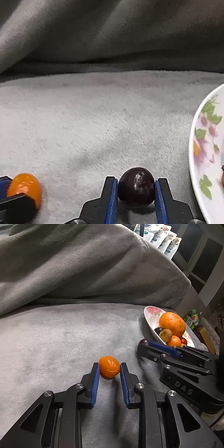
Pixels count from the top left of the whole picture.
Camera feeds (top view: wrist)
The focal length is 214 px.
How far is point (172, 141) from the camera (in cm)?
15.6
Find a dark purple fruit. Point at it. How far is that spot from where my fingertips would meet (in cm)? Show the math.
Where the fingertips would meet: at (135, 188), depth ~ 12.9 cm
Dark purple fruit: at (136, 186), depth ~ 11.4 cm
Forward = object depth - fingertip depth = 11.4 - 12.9 = -1.5 cm
Right of the fingertips ~ 0.1 cm
Down from the fingertips ~ -0.5 cm
Total distance = sqrt(forward**2 + right**2 + down**2) = sqrt((-1.5)**2 + 0.1**2 + (-0.5)**2) = 1.6 cm
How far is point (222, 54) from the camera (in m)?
0.185
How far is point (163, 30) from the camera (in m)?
0.168
